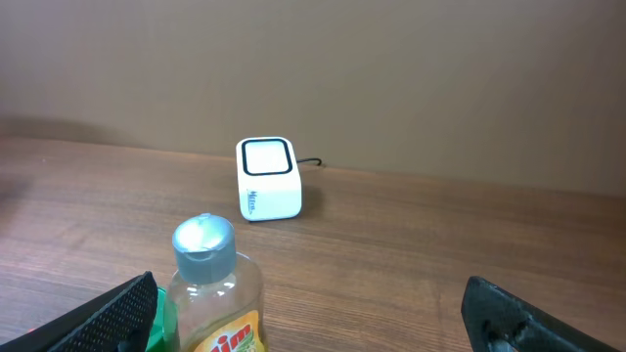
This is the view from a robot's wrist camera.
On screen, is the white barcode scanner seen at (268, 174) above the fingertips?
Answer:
Yes.
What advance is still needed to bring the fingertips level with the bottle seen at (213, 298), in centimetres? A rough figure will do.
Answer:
5 centimetres.
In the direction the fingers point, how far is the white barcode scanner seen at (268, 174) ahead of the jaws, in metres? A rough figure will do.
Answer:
0.35 metres.
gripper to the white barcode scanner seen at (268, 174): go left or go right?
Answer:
Left.
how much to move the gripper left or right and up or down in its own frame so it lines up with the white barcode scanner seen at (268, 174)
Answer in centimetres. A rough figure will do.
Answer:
6 centimetres left, 12 centimetres down.
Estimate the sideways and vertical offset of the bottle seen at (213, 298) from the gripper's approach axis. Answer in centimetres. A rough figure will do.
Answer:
5 centimetres left, 6 centimetres down.
